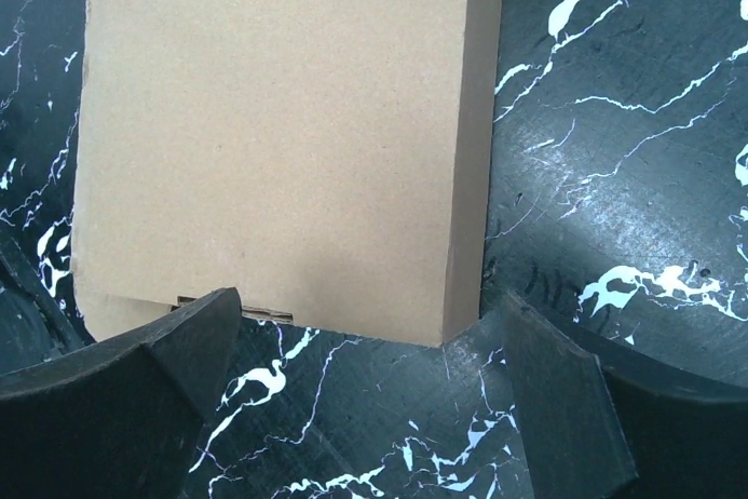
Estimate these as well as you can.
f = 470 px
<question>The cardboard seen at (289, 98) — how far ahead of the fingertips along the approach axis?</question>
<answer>Around 8.2 cm.</answer>
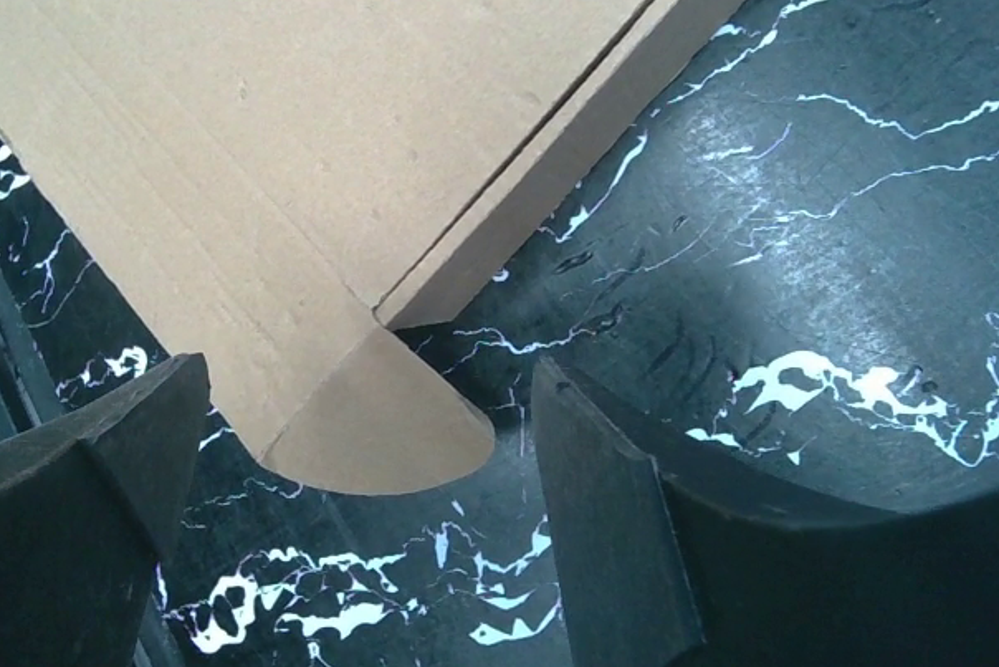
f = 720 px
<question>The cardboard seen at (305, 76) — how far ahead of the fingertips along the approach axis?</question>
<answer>Around 9.8 cm.</answer>
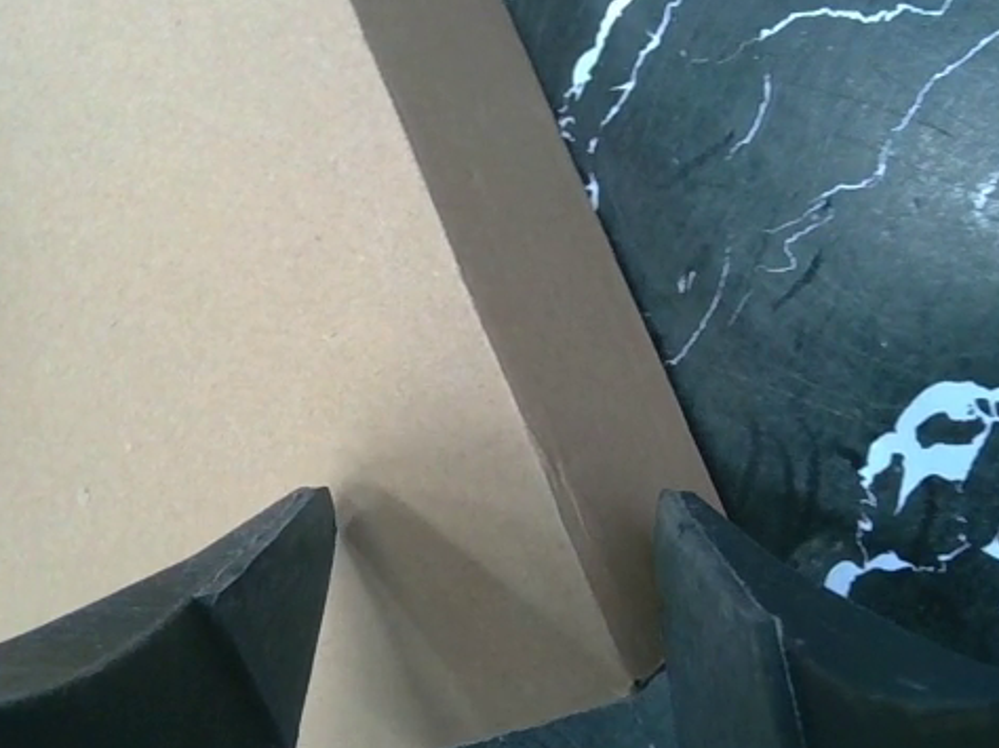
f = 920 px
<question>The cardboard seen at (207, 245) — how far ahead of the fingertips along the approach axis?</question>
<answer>Around 4.5 cm.</answer>
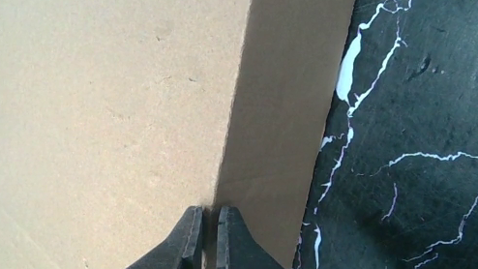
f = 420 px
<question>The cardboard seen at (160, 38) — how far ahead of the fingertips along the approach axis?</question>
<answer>Around 5.5 cm.</answer>
